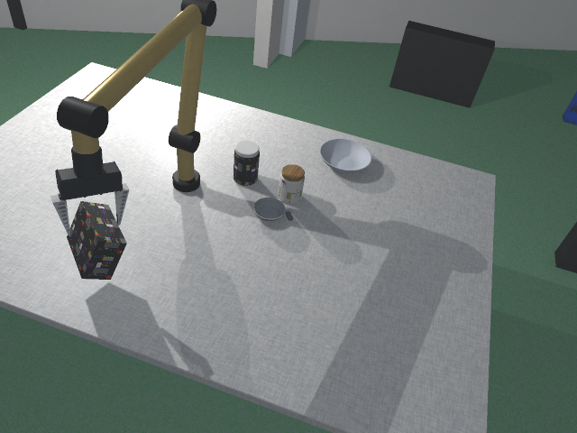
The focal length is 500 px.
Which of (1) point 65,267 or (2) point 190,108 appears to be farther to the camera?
(2) point 190,108

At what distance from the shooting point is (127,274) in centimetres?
129.6

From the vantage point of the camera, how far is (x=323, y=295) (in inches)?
51.88

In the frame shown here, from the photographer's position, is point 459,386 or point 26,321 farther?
point 26,321

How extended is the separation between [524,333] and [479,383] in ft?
3.546

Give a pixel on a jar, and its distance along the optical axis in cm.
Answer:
(246, 162), 152.7 cm

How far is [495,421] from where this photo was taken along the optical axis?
1808 millimetres

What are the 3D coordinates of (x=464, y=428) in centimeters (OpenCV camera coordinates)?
(39.0, 46.8, 109.8)

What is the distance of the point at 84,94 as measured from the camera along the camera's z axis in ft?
6.147

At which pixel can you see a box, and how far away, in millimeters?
(96,241), 1079 millimeters

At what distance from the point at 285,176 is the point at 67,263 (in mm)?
651

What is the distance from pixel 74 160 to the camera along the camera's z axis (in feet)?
3.311

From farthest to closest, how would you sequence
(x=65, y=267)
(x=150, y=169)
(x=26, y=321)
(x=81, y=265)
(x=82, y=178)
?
(x=26, y=321) > (x=150, y=169) > (x=65, y=267) > (x=81, y=265) > (x=82, y=178)

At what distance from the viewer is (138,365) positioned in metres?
1.812

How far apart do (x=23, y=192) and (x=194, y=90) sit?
60.1 centimetres

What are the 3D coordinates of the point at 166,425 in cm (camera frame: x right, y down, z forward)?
(-41.2, 70.3, 167.1)

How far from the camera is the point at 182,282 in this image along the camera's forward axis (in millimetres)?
1297

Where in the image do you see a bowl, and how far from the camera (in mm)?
(345, 155), 1769 mm

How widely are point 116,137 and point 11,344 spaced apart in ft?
2.822

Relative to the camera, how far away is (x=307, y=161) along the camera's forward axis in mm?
1729
